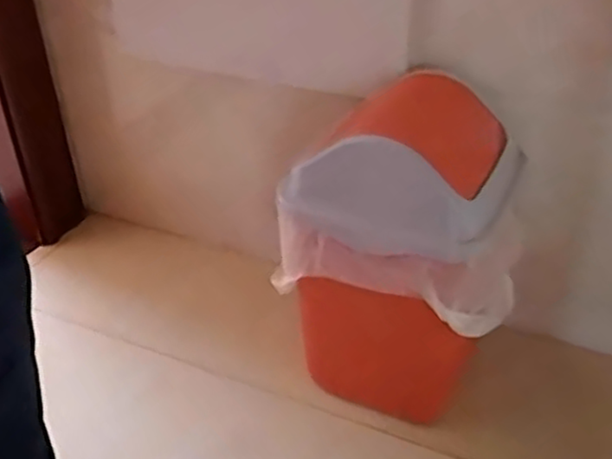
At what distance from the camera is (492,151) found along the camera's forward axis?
68.8 cm

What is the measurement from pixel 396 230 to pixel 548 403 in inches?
11.92

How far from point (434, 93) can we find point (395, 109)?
54 millimetres

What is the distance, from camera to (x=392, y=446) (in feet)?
2.340

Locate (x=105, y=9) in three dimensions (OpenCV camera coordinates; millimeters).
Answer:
(-242, -266, 853)

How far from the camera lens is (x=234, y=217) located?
95.0 cm

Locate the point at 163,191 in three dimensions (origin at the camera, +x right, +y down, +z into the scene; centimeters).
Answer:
(-20.5, -5.4, 101.2)

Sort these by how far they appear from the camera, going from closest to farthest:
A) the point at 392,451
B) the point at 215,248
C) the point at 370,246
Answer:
1. the point at 370,246
2. the point at 392,451
3. the point at 215,248

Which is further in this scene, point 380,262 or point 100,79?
point 100,79

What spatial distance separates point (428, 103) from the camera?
0.719m

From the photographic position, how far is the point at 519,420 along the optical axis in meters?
0.727

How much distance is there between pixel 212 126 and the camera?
93.3 cm

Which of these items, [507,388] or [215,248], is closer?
[507,388]

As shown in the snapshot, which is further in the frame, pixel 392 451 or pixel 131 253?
pixel 131 253

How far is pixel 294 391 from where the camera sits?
802 millimetres

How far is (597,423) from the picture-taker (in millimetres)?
722

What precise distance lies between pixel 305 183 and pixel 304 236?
50mm

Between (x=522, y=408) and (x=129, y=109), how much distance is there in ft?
2.169

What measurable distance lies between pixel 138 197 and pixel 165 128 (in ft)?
0.389

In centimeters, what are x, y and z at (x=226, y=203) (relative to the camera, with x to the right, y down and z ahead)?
(-10.8, -3.6, 95.0)

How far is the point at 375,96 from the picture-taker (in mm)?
758

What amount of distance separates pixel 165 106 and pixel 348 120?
306 millimetres

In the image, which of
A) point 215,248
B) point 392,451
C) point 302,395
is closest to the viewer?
point 392,451
